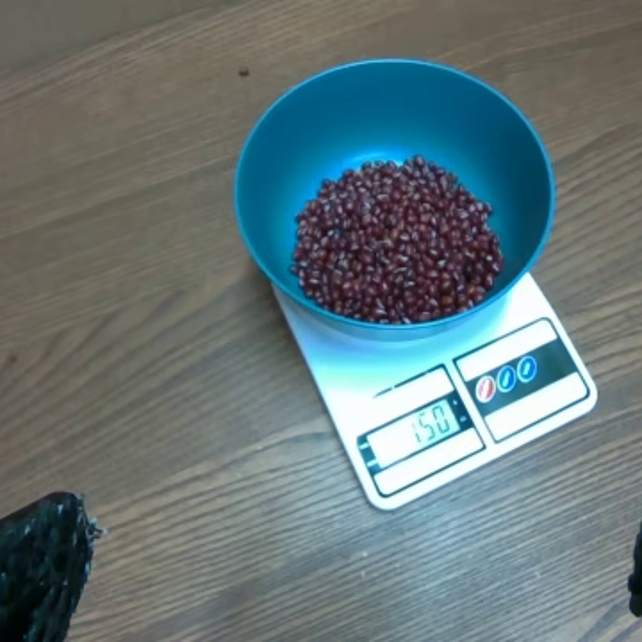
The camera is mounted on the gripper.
Would the white scale at 443,400 remain out ahead of the end effector after it moves 300 millimeters forward?
Answer: no
Test item: indicate whether the white scale at 443,400 is located left or right of the gripper.
Answer: right
Report the distance the blue bowl at 382,109 lies ahead of the fingertips along the gripper's heading. In mm, please. No need to be exact.
Answer: about 308 millimeters
Lateral shift needed to align the end effector with the blue bowl at 382,109 in mm? No need to be exact.
Answer: 6 millimeters right
